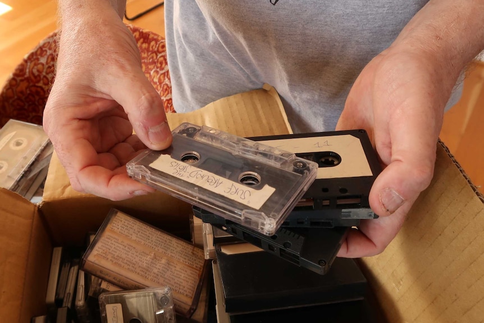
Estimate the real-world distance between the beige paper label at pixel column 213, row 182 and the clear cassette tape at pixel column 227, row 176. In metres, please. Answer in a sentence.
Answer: I'd say 0.012 m.
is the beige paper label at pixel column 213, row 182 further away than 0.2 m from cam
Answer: Yes.
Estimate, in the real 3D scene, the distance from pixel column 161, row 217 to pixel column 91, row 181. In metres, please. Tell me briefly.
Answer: About 0.129 m.
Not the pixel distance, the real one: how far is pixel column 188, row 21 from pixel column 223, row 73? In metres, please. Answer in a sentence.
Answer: That's roughly 0.056 m.
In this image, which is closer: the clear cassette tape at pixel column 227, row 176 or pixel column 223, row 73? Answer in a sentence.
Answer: The clear cassette tape at pixel column 227, row 176 is nearer the lens.
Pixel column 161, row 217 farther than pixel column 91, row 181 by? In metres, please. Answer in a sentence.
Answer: Pixel column 161, row 217 is farther by 0.121 m.
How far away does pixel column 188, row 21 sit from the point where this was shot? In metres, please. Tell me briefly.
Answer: Depth: 0.524 m.
